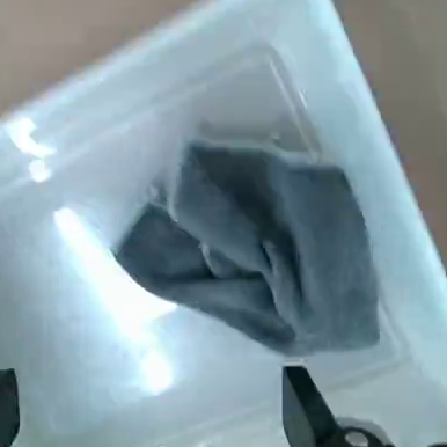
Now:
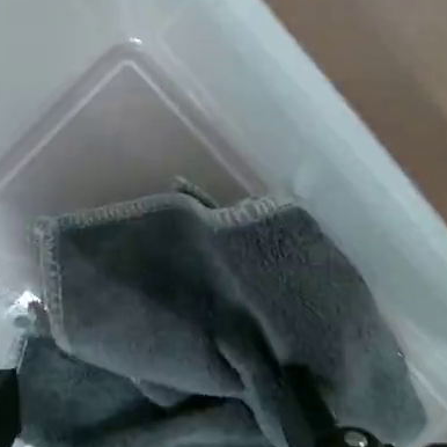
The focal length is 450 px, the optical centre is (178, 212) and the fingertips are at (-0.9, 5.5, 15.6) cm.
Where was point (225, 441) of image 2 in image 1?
[244, 309]
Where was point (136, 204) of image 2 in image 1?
[244, 144]
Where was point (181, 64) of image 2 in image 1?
[295, 65]
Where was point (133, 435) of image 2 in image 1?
[190, 286]
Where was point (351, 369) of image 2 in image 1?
[339, 273]
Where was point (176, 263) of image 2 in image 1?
[257, 182]
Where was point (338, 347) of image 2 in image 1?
[336, 258]
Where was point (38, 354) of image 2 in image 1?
[150, 220]
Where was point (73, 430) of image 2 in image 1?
[155, 273]
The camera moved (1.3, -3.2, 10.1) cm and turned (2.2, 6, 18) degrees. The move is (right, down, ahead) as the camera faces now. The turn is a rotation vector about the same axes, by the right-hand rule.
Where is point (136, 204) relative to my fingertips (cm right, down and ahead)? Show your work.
In image 1: (244, 144)
Lens distortion: small
With the camera's turn undone = (244, 144) rotated by (-2.2, -6, -18) degrees = (176, 152)
Parallax in y = 152 - 204 = -52 px
Pixels from centre = 152 - 212 = -60 px
Depth = (focal length × move down - pixels from centre × move ahead) / parallax = (450 × (-3.2) - (-60) × 10.1) / (-52) = (-1440 - (-606)) / (-52) = -834 / (-52) = 16.0 cm
Right of the camera = (x - centre x) × depth / focal length = (136 - 178) × 16.0 / 450 = -1.5 cm
Down from the camera = (y - centre y) × depth / focal length = (204 - 212) × 16.0 / 450 = -0.3 cm
Offset = (right, down, depth) - fingertips = (-1.5, -0.3, 16.0) - (-0.9, 5.5, 15.6) = (-0.6, -5.8, 0.4) cm
Between the fingers? no
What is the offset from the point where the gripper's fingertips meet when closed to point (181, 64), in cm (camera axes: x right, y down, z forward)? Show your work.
In image 1: (295, 65)
Lens distortion: small, but there's too little parallax to triangulate reliably
Depth ≈ 16.7 cm
Right of the camera = (x - centre x) × depth / focal length = (181 - 178) × 16.7 / 450 = 0.1 cm
Down from the camera = (y - centre y) × depth / focal length = (64 - 212) × 16.7 / 450 = -5.5 cm
Offset = (right, down, depth) - fingertips = (0.1, -5.5, 16.7) - (-0.9, 5.5, 15.6) = (1.0, -11.0, 1.1) cm
Between the fingers? no
